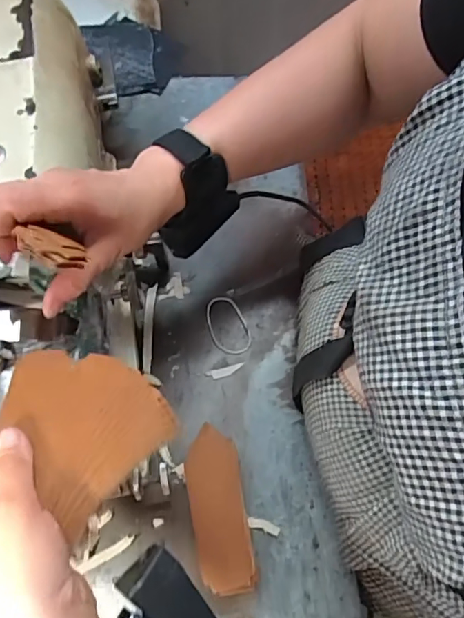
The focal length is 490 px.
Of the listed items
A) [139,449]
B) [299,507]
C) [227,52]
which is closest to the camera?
[139,449]

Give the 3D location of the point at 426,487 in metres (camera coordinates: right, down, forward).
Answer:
(0.081, 0.075, 0.204)

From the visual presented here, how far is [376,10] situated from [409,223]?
0.202 m

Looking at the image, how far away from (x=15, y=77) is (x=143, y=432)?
0.333m

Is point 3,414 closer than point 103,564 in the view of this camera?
Yes

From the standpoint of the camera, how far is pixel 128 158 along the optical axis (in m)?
0.555

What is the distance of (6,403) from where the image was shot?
305 millimetres

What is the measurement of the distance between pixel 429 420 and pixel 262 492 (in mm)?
246

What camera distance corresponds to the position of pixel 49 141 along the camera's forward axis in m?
0.407

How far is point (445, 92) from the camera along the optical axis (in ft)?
0.790

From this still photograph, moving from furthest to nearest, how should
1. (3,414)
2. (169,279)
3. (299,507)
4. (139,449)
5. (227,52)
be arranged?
(227,52) → (169,279) → (299,507) → (3,414) → (139,449)

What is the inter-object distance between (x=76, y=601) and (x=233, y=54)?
80.5cm

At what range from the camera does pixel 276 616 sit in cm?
37.2

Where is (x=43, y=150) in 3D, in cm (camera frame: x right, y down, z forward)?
(-15.1, -12.5, 39.4)

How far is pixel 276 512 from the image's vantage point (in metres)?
0.406

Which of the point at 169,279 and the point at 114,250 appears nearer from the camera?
the point at 114,250

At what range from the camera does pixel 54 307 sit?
0.318 meters

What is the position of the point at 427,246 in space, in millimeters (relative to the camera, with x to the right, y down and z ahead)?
(88, -28, 223)

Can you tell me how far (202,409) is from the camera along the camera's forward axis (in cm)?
44.3

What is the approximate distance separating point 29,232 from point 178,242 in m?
0.134

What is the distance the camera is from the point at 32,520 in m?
0.230

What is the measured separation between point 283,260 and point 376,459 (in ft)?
0.830

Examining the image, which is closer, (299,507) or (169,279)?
(299,507)
